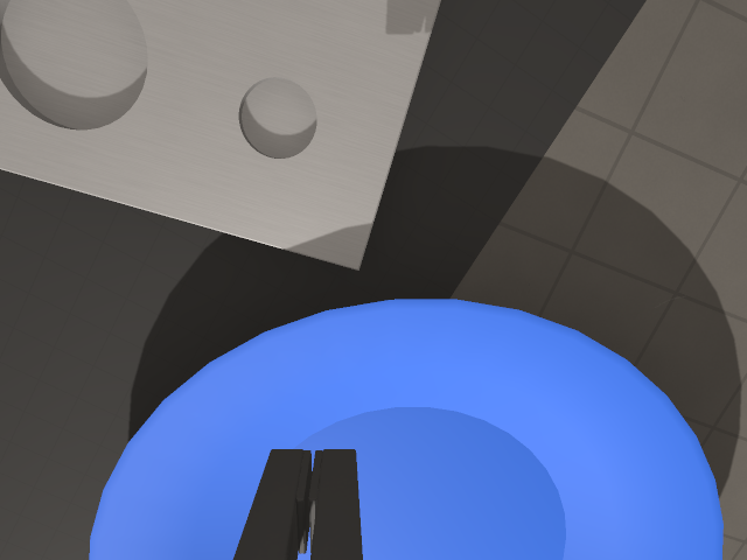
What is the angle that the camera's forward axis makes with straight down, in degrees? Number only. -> 16
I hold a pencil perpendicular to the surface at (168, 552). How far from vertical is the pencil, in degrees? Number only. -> 28
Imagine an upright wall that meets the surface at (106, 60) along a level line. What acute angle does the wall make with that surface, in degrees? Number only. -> 90
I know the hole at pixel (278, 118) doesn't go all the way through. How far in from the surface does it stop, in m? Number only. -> 0.004
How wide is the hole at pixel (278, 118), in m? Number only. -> 0.023
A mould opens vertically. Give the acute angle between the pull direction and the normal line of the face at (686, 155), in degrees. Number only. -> 0
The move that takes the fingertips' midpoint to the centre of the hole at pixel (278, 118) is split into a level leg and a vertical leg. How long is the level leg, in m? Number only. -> 0.078
